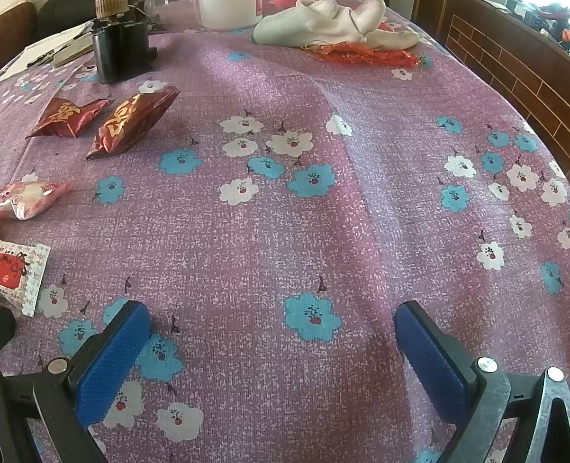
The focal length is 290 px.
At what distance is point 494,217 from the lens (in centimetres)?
14.1

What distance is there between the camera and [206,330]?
0.348 feet

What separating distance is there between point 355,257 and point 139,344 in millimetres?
95

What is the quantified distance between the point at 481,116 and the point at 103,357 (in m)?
0.278

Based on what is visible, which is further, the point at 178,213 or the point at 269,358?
the point at 178,213

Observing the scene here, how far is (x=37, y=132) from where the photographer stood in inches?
6.33

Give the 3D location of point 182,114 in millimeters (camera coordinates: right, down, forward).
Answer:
(-71, -81, 184)

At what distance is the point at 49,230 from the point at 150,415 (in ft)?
0.387

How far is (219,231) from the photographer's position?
13.2 centimetres

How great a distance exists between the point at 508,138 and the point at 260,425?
242 mm

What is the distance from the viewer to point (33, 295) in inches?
4.01

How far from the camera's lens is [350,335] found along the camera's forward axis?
4.19 inches

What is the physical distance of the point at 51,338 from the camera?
96mm

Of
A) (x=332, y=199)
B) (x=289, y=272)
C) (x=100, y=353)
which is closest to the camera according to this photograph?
(x=100, y=353)

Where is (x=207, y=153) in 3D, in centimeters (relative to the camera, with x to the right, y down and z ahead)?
(-4.5, -4.5, 16.2)

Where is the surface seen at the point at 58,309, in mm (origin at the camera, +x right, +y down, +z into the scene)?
(-105, 38, 104)

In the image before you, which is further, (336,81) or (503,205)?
(336,81)

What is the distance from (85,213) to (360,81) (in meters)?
0.217

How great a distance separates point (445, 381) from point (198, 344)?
0.284ft

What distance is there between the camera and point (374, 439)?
0.083 m

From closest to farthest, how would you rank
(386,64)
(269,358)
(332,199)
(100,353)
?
(100,353)
(269,358)
(332,199)
(386,64)

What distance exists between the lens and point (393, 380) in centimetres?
9.6

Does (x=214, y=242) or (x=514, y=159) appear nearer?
(x=214, y=242)
